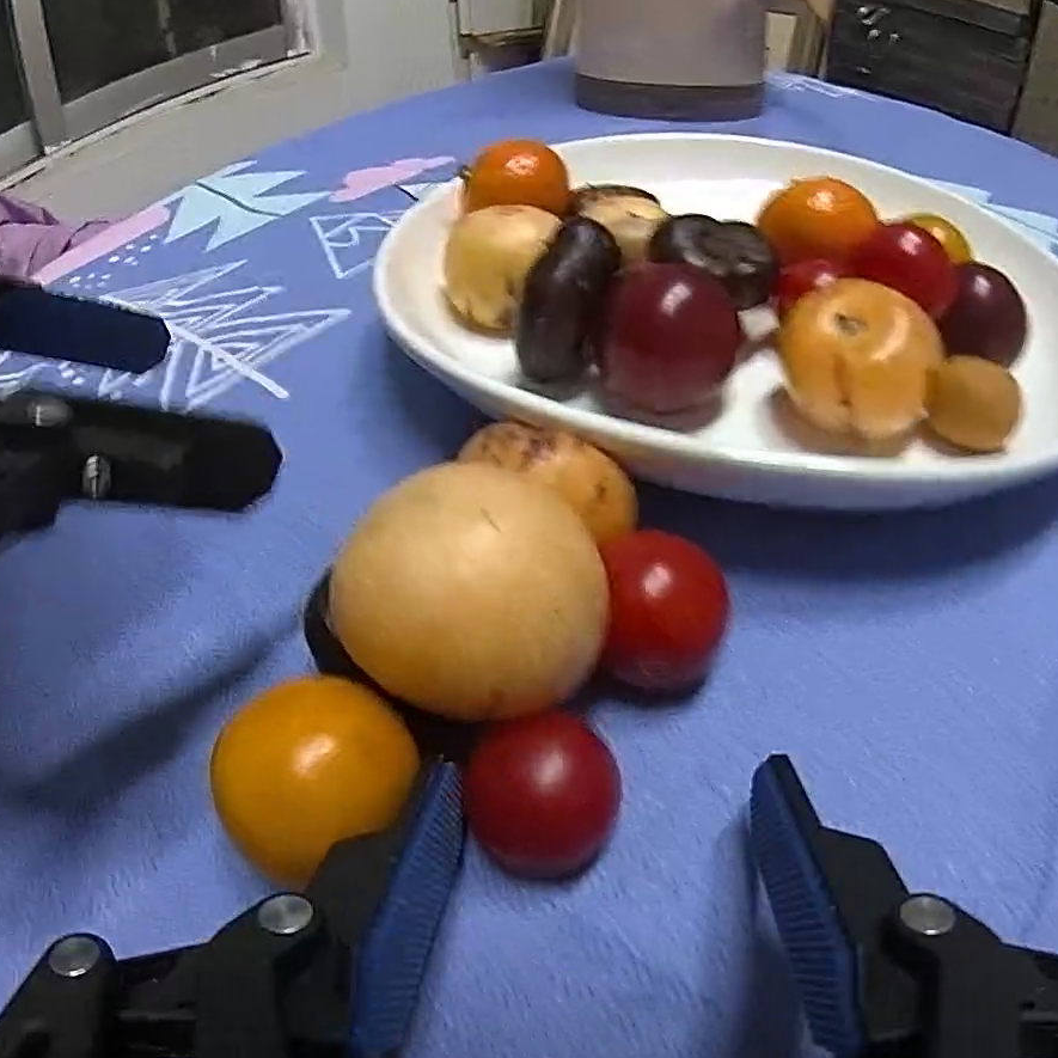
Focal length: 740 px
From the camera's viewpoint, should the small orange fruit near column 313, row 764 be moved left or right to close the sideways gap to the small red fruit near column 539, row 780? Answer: right
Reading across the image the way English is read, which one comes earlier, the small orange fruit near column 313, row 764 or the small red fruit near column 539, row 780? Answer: the small orange fruit
